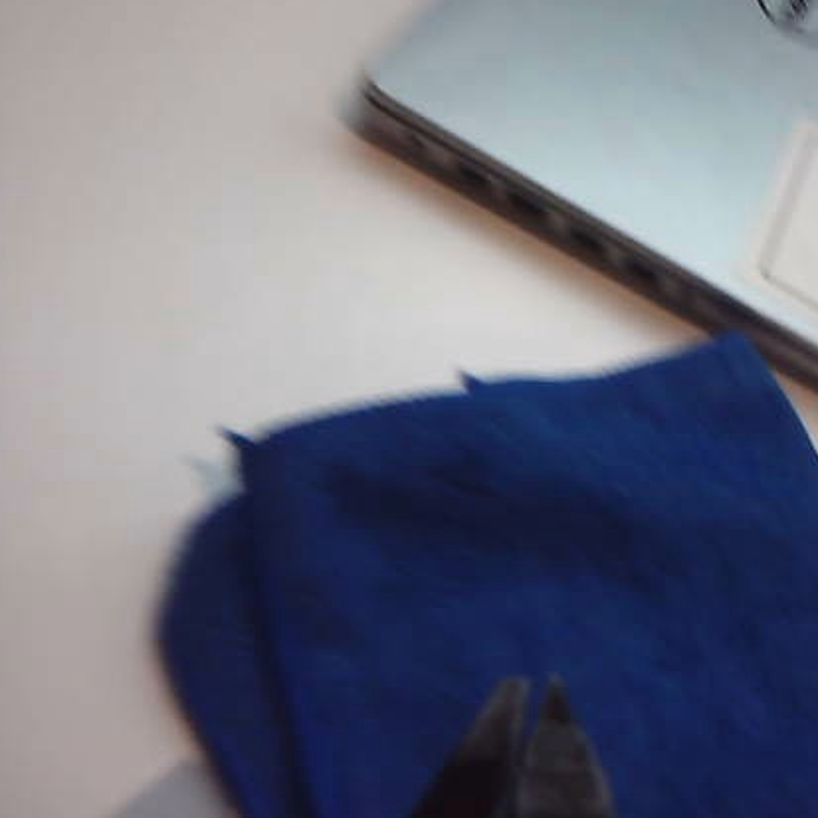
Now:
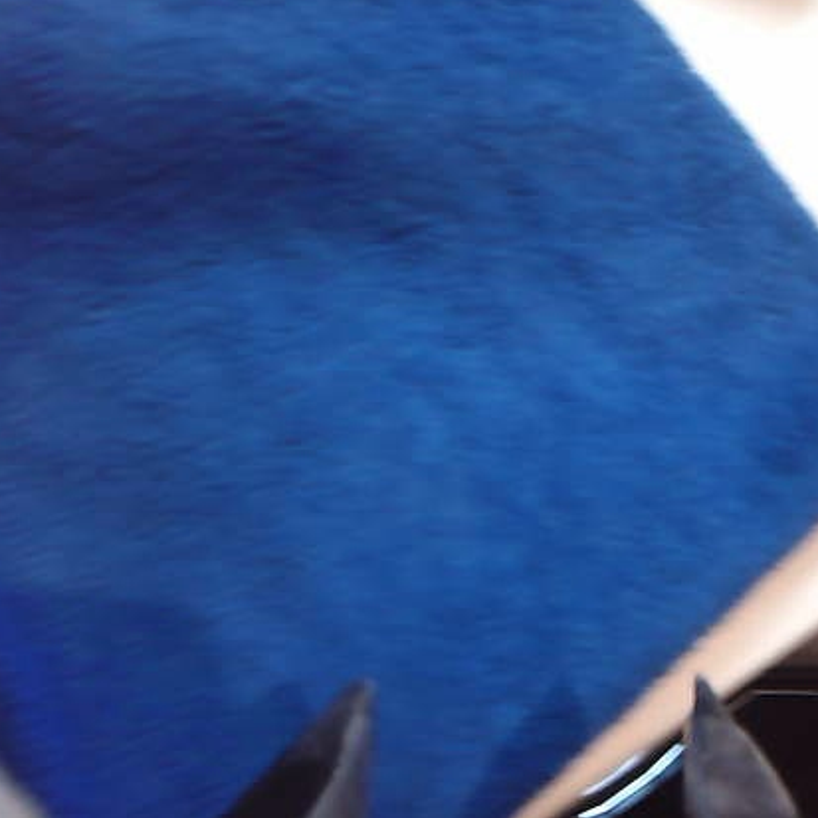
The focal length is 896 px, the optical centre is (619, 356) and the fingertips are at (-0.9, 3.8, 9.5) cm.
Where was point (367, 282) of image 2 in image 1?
[619, 615]
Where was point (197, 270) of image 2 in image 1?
[519, 585]
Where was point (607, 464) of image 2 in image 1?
[746, 782]
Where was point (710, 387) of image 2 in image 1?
out of view
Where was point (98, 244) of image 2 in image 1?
[470, 557]
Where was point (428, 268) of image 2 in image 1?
[659, 613]
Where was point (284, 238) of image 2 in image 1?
[578, 574]
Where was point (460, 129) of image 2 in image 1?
[700, 525]
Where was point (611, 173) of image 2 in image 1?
[786, 571]
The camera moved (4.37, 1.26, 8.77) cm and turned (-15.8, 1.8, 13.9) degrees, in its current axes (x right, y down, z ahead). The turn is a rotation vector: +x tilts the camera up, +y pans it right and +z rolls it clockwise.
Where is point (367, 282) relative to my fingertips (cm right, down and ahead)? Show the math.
Match in image 1: (619, 615)
Lens distortion: small
With the camera's turn undone = (619, 615) rotated by (15.8, -1.8, -13.9) degrees = (622, 359)
Parallax in x = 622 - 367 = 255 px
Pixels from centre = 622 - 619 = 3 px
Depth = (focal length * move right - pixels from centre * move ahead) / parallax = (896 * 4.37 - 3 * 8.77) / 255 = (3915.52 - 26.31) / 255 = 3889.21 / 255 = 15.3 cm
Right of the camera = (x - centre x) * depth / focal length = (367 - 619) * 15.3 / 896 = -4.3 cm
Down from the camera = (y - centre y) * depth / focal length = (282 - 356) * 15.3 / 896 = -1.3 cm
Offset = (right, down, depth) - fingertips = (-4.3, -1.3, 15.3) - (-0.9, 3.8, 9.5) = (-3.4, -5.1, 5.8) cm
Is that point where the fingertips would close? no
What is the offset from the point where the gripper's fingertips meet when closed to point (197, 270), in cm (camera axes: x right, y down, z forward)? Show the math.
Match in image 1: (519, 585)
Lens distortion: small
With the camera's turn undone = (519, 585) rotated by (15.8, -1.8, -13.9) degrees = (521, 356)
Parallax in x = 521 - 197 = 324 px
Pixels from centre = 521 - 619 = -98 px
Depth = (focal length * move right - pixels from centre * move ahead) / parallax = (896 * 4.37 - (-98) * 8.77) / 324 = (3915.52 - (-859.46)) / 324 = 4774.98 / 324 = 14.7 cm
Right of the camera = (x - centre x) * depth / focal length = (197 - 619) * 14.7 / 896 = -6.9 cm
Down from the camera = (y - centre y) * depth / focal length = (270 - 356) * 14.7 / 896 = -1.4 cm
Offset = (right, down, depth) - fingertips = (-6.9, -1.4, 14.7) - (-0.9, 3.8, 9.5) = (-6.0, -5.2, 5.2) cm
Is that point where the fingertips would close? no
